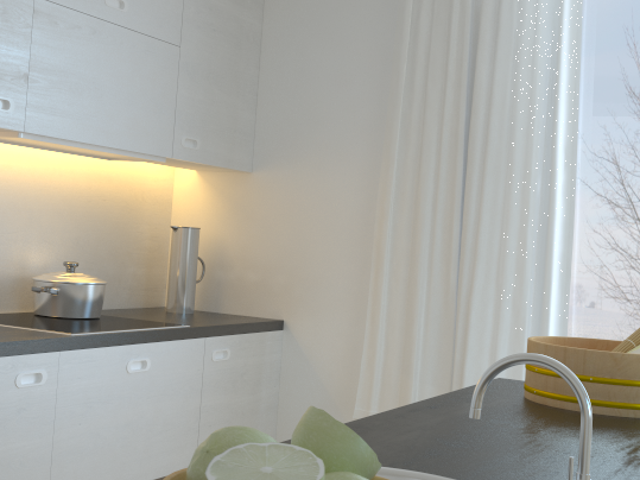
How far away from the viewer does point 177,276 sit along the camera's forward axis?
169 inches

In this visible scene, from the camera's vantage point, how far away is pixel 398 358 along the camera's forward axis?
401 cm

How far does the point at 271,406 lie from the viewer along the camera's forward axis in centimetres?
426

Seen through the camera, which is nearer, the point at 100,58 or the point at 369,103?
the point at 100,58

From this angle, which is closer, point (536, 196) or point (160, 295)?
point (536, 196)

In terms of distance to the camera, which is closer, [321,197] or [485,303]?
[485,303]

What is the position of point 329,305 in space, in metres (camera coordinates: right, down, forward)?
(0.04, 0.26, 4.23)

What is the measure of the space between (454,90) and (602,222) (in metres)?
0.73

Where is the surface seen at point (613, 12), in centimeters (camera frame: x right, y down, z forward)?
(107, -83, 387)

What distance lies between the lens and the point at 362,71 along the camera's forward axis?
420 centimetres

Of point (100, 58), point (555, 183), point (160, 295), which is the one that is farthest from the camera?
point (160, 295)

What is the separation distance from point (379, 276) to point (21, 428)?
1591 millimetres

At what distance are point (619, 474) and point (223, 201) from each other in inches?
116

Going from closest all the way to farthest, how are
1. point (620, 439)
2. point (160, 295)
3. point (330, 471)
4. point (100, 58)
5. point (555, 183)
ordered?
1. point (330, 471)
2. point (620, 439)
3. point (100, 58)
4. point (555, 183)
5. point (160, 295)

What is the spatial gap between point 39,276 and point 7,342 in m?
0.85

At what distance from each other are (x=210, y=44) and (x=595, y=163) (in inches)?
59.8

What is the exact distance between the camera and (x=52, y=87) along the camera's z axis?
325 cm

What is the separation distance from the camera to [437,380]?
3.93 meters

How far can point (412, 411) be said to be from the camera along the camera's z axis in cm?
216

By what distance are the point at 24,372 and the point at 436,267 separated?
165 centimetres

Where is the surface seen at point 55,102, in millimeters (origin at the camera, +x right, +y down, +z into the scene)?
(-832, -431, 3261)

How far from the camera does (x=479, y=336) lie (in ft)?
12.6

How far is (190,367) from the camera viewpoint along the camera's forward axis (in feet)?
12.1
